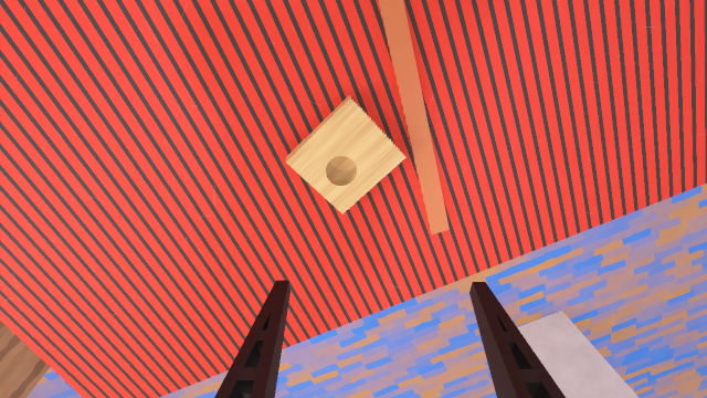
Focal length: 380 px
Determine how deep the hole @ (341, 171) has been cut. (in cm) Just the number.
1

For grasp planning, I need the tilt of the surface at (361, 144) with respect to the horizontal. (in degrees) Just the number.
0

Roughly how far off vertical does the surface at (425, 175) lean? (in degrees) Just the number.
89

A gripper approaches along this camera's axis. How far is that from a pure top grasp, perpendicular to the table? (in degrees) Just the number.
24

